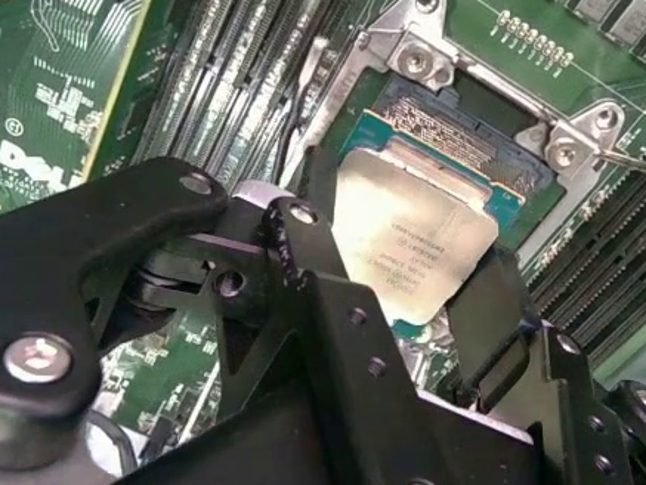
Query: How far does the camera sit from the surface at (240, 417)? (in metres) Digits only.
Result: 0.074
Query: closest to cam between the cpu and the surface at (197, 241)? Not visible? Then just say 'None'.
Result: surface at (197, 241)
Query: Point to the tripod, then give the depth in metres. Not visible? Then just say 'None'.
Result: None
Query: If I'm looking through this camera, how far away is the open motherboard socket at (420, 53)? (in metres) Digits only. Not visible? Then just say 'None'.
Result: 0.143
